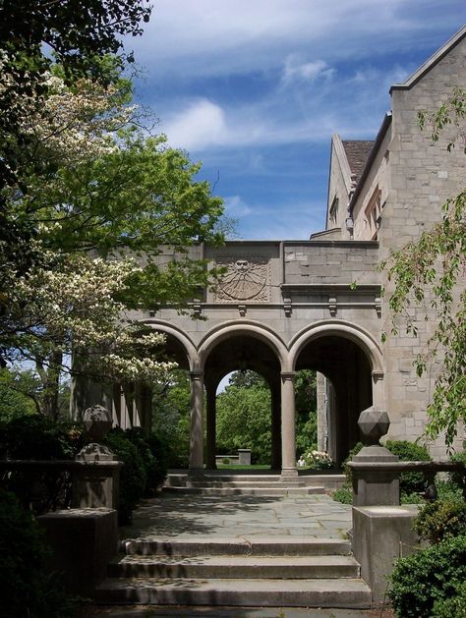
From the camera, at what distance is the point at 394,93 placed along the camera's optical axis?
18438mm

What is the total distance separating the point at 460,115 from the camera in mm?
8344

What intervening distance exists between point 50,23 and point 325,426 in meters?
26.6

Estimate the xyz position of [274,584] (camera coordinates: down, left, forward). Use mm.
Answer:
(2791, -424, 7184)

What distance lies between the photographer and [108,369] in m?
11.1

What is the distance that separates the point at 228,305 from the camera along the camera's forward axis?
18.0m

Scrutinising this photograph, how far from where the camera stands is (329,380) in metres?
25.0

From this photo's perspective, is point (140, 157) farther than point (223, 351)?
No

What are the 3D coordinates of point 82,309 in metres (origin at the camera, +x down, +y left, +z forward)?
(0.01, 2.20, 10.34)

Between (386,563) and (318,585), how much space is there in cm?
73

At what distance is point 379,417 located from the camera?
8156mm

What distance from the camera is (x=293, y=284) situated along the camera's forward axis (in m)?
17.9

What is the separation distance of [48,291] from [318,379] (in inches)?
935

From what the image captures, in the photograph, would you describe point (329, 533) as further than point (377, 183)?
No

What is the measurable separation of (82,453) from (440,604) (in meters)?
4.14

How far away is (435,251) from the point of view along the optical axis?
7766 millimetres

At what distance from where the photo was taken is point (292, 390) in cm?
1788

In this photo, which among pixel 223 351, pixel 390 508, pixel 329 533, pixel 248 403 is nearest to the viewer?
pixel 390 508

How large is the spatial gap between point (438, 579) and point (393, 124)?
14734 millimetres

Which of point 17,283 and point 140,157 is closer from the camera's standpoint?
point 17,283

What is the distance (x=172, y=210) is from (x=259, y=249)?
6089 millimetres

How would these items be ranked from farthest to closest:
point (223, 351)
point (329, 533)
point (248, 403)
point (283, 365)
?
point (248, 403)
point (223, 351)
point (283, 365)
point (329, 533)

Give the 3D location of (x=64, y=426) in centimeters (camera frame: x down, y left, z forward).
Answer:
(162, 231, 973)
